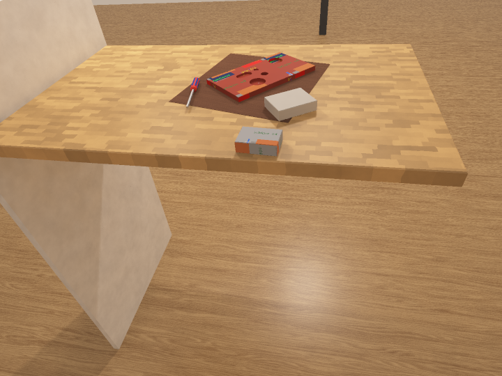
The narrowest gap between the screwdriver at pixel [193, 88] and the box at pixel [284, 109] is 0.150 m.
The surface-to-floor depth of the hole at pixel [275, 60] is 0.006 m.
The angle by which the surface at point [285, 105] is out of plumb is 88°.
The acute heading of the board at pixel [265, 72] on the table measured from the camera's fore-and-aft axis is 56°.
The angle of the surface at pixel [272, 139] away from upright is 90°.
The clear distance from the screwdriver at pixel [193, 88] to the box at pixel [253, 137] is 0.153 m.
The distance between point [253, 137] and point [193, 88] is 0.253 m.
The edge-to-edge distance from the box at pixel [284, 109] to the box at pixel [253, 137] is 0.058 m.
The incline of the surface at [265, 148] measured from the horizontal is 89°.
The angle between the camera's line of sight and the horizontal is 42°.
